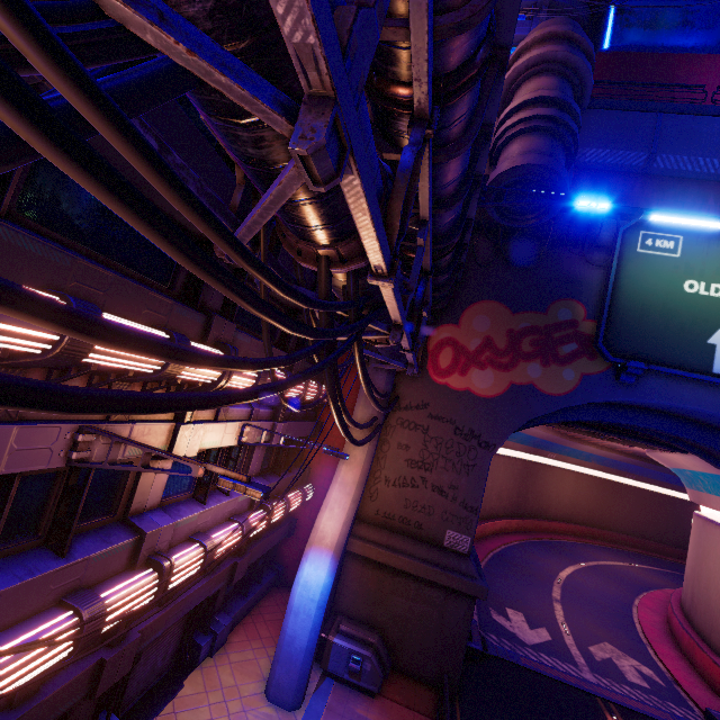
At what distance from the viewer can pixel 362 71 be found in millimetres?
2350

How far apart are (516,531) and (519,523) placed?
2.81ft

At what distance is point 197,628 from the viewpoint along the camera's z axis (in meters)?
11.5

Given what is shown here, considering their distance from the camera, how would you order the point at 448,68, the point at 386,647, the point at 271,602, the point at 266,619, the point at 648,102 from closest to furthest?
the point at 448,68 → the point at 386,647 → the point at 266,619 → the point at 271,602 → the point at 648,102

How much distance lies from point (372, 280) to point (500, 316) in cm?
1178

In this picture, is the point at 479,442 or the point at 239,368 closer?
the point at 239,368

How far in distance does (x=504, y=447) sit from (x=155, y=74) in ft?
125

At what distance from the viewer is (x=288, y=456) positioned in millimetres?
15797

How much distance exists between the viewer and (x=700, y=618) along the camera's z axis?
20.8m

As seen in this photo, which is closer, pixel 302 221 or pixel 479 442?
pixel 302 221

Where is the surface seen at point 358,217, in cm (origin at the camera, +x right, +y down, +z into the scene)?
(-2, -130, 329)

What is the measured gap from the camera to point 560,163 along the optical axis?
11.3 meters

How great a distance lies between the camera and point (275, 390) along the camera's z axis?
3451 mm

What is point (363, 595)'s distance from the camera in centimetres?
1377

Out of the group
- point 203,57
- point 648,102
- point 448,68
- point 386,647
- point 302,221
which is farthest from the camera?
point 648,102

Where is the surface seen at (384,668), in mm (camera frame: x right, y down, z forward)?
(810, 10341, 12055)

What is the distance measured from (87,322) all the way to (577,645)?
26048mm

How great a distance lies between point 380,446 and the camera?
15.0 metres

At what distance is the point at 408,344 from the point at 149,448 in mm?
5715

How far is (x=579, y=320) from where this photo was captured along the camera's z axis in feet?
46.9

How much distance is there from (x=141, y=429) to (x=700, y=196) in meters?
23.1

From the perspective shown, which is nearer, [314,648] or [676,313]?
[314,648]

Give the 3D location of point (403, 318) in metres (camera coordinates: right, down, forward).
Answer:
(0.80, -0.76, 6.68)
